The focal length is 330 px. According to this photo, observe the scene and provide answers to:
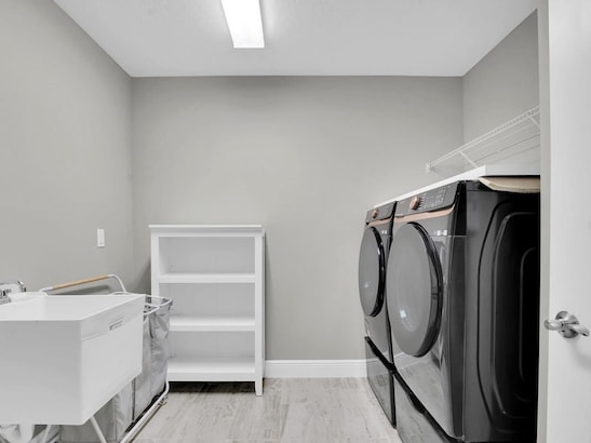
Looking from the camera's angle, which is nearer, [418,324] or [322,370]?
[418,324]

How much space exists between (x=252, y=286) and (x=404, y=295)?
1350 millimetres

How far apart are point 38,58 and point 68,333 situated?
142cm

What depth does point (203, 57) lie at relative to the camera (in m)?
2.29

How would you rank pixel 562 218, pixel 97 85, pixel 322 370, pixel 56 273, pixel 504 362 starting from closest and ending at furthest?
1. pixel 562 218
2. pixel 504 362
3. pixel 56 273
4. pixel 97 85
5. pixel 322 370

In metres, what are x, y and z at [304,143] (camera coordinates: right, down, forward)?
(0.06, -0.61, 2.59)

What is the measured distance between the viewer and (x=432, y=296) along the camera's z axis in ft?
4.06

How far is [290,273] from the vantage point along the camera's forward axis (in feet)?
8.42

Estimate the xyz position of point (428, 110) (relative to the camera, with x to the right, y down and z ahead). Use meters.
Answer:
(1.03, -0.86, 2.64)

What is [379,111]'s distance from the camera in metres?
2.62

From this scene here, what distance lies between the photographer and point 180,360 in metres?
2.42

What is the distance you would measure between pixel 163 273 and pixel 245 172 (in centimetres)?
97

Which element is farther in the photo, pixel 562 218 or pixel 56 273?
pixel 56 273

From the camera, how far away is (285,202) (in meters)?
2.57

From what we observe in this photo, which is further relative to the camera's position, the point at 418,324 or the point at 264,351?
the point at 264,351

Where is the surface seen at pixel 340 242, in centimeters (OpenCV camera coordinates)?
(35, 16, 258)

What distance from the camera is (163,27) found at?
194 cm

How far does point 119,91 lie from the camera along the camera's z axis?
237cm

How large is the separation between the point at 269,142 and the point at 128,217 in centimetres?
122

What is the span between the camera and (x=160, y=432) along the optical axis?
1775mm

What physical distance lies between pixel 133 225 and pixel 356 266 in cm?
176

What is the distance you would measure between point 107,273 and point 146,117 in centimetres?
123

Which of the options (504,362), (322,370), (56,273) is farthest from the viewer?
(322,370)
